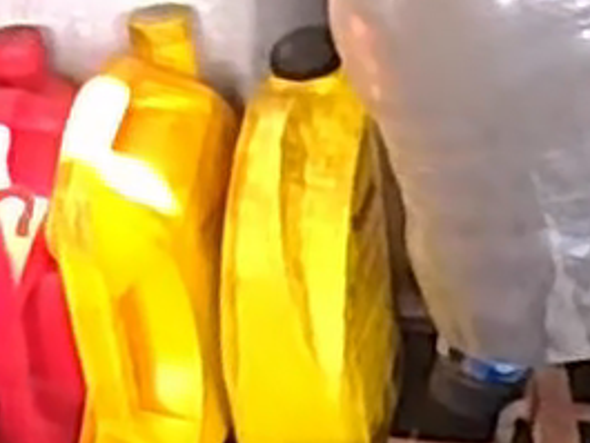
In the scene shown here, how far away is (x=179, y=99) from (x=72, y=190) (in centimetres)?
15.0

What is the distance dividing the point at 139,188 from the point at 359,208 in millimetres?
174

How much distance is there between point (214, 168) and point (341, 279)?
0.139 m

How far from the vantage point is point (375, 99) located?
1.061 meters

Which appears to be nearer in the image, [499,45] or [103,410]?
[499,45]

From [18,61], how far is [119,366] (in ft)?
0.838

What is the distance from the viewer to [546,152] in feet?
3.306

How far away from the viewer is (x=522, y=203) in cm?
102.0

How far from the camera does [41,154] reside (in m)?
1.161

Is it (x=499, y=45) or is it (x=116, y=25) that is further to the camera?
(x=116, y=25)

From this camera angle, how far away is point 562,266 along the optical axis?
100.9 cm

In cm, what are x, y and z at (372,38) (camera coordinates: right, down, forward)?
(4.8, -11.4, 103.0)

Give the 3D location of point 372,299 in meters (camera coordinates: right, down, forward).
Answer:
(0.058, 0.058, 1.224)

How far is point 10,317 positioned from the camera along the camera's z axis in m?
1.195

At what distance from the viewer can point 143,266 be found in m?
1.143

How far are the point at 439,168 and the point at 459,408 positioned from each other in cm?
23.5

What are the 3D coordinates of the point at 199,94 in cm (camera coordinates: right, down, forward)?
(-7.2, -9.5, 123.1)

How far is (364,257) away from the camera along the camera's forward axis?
120.0 centimetres

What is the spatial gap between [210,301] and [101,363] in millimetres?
94

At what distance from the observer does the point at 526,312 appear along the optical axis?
1100 mm
